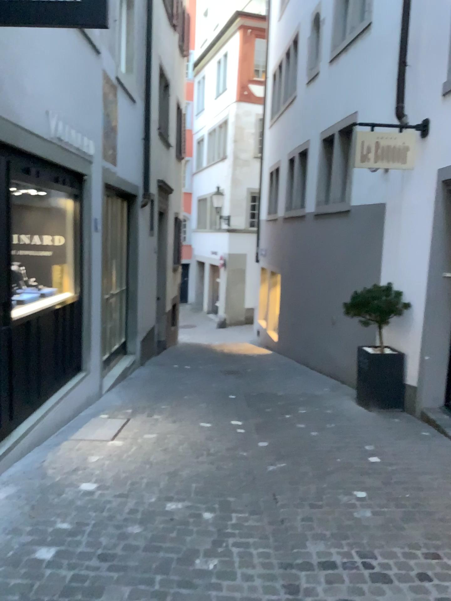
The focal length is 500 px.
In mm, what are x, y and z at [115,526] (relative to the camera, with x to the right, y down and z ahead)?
(-599, 1271, 2758)

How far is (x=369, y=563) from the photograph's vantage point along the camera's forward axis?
2.51 m

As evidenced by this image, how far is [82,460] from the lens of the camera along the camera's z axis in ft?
12.2

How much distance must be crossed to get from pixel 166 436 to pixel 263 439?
871mm

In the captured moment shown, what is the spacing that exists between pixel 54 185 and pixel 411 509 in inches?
148

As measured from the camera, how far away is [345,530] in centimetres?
284

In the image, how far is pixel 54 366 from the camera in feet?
15.1

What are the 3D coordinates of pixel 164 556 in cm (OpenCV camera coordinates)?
(-30, 130, 249)

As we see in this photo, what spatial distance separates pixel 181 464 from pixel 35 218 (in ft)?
7.34

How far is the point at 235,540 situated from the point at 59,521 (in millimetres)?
972

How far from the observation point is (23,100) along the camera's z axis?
141 inches

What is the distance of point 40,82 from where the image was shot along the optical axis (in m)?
3.85

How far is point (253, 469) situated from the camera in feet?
12.5

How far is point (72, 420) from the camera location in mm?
4797

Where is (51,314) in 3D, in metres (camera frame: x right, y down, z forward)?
(-1.52, 0.18, 4.44)

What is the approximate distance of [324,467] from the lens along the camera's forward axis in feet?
12.7
